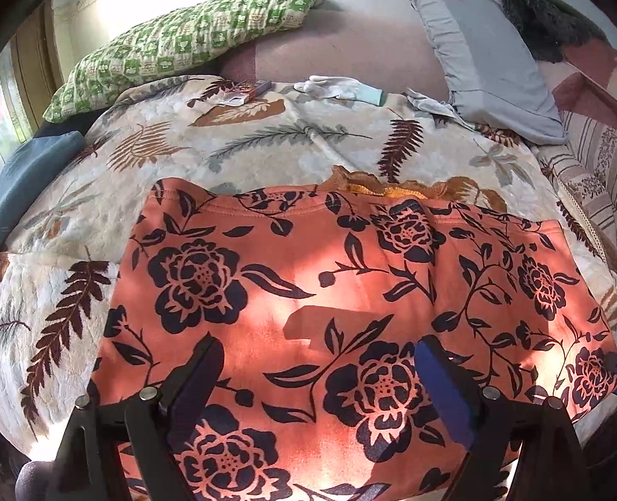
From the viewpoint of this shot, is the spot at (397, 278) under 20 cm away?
Yes
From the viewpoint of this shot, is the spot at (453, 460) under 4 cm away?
No
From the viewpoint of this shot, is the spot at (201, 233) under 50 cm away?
Yes
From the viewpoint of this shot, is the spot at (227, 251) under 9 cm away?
No
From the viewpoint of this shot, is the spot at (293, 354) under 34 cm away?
Yes
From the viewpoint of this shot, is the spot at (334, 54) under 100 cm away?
Yes
